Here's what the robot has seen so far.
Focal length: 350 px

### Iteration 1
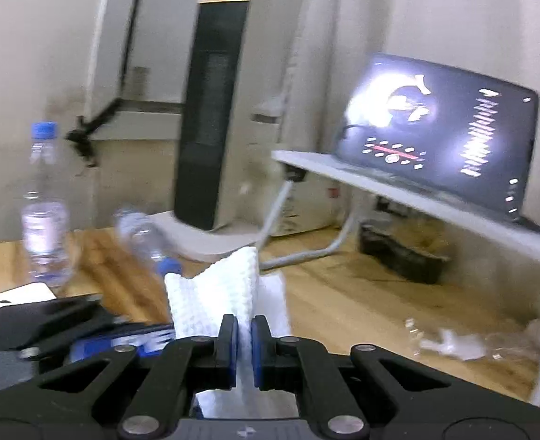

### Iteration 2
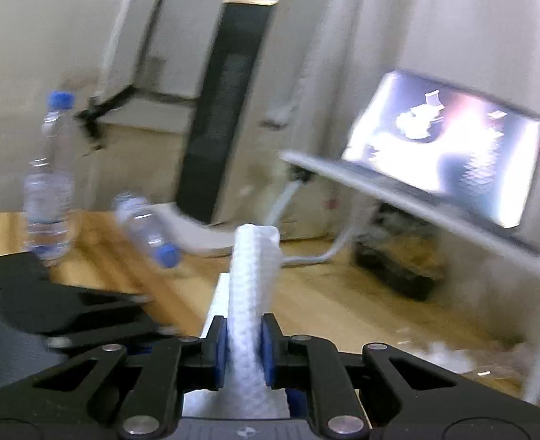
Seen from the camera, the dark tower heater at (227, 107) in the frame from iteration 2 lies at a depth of 59.4 centimeters.
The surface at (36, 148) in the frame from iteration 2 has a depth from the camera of 54.4 centimeters.
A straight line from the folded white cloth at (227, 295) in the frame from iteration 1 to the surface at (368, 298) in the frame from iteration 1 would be 46.8 centimeters long.
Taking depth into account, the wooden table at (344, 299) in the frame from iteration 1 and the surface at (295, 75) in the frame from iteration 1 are 60.0 centimeters apart.
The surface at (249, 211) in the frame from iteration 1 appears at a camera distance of 74.8 centimeters.
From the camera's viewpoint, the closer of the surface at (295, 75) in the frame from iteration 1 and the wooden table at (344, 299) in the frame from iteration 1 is the wooden table at (344, 299) in the frame from iteration 1.
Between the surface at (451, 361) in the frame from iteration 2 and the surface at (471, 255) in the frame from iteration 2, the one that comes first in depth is the surface at (451, 361) in the frame from iteration 2.
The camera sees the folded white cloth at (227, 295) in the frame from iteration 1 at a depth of 14.2 centimeters.
